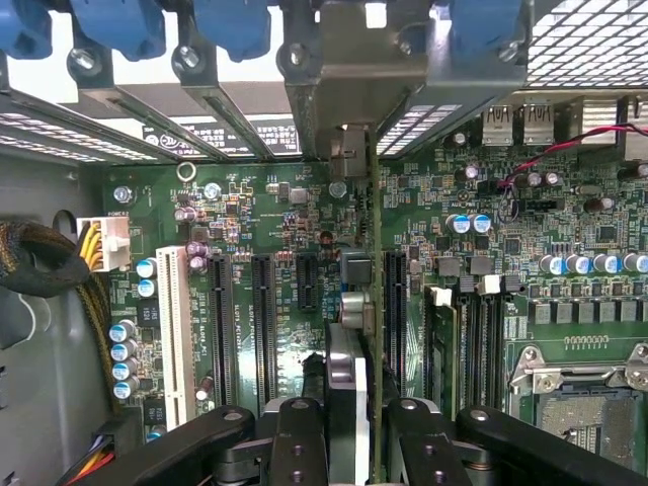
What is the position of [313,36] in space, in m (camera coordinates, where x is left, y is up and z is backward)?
(0.002, 0.040, -0.075)

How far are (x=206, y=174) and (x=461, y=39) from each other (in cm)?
13.9

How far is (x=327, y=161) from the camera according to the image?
0.604 feet

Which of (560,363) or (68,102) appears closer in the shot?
(68,102)

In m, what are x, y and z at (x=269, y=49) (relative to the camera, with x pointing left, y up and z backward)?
(0.010, 0.037, -0.073)

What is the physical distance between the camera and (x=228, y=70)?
0.254 feet

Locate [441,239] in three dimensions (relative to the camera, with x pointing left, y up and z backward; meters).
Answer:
(-0.056, 0.004, -0.188)

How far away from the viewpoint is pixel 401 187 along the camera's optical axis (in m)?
0.186

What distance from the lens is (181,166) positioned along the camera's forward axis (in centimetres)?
18.4

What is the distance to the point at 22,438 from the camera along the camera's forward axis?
144 mm

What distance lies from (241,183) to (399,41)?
0.122 metres

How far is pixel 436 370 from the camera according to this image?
0.182 metres

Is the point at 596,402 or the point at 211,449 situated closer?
the point at 211,449

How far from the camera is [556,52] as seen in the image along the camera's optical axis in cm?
11.4

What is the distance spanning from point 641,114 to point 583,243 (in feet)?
0.198

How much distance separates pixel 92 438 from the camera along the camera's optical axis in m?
0.171

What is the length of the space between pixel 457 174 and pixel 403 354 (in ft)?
0.290

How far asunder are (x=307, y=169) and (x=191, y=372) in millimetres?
110

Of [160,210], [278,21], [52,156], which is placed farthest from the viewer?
[160,210]

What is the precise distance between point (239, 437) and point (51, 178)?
134mm

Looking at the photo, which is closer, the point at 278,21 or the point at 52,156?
the point at 278,21

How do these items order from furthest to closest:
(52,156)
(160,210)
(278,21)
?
(160,210), (52,156), (278,21)

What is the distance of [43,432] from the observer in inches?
6.05
